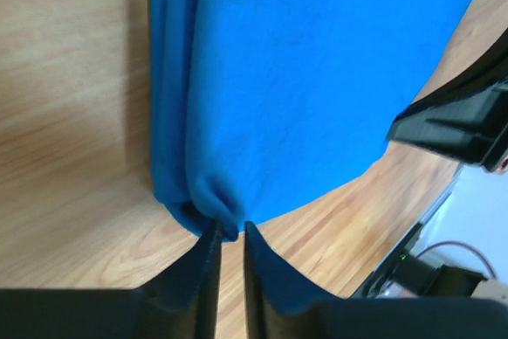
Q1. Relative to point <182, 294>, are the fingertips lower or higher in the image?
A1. Higher.

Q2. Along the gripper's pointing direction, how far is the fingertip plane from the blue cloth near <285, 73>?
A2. 2.2 in.

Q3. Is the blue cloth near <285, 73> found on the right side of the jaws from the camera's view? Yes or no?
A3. Yes.

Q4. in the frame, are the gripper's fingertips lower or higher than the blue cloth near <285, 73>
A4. Lower.

